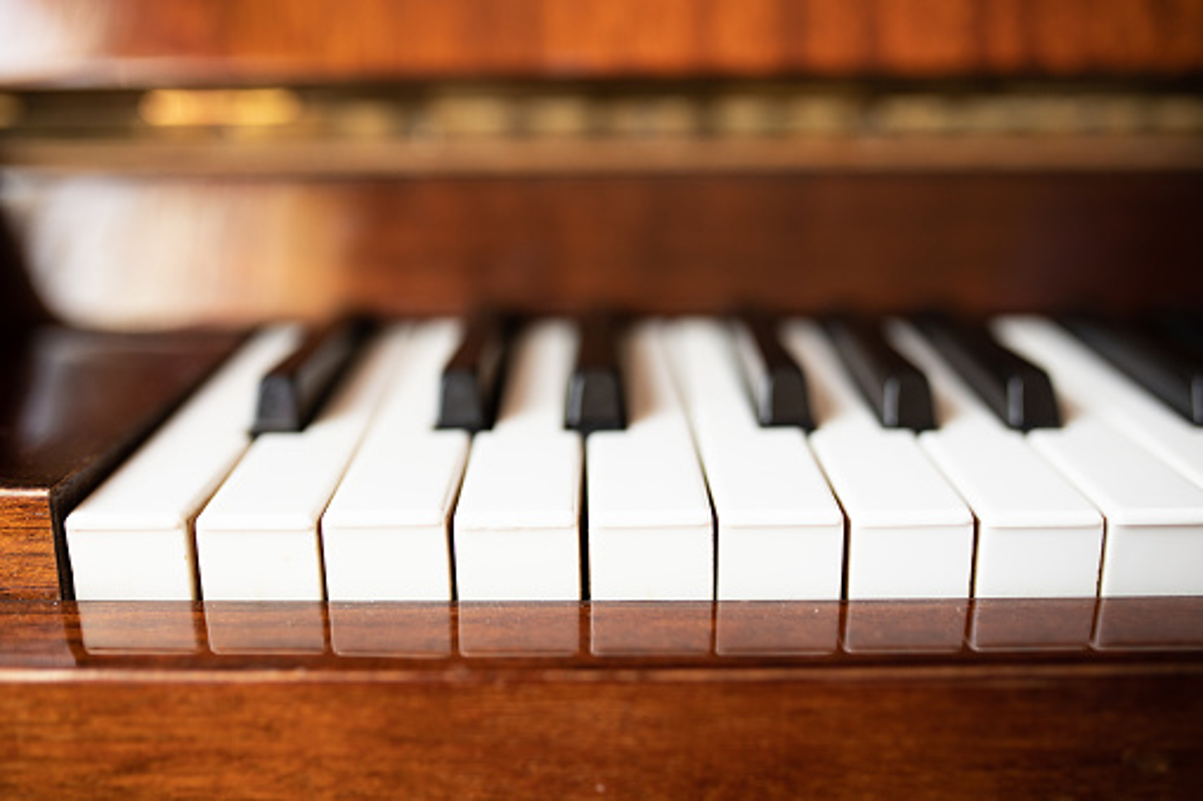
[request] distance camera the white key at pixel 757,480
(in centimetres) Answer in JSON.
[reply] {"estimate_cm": 36.6}
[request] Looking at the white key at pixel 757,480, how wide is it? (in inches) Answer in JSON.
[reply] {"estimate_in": 0.9}
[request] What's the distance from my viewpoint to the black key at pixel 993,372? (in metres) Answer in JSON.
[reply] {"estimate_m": 0.413}
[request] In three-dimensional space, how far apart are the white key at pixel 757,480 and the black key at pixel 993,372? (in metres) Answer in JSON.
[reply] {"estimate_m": 0.083}
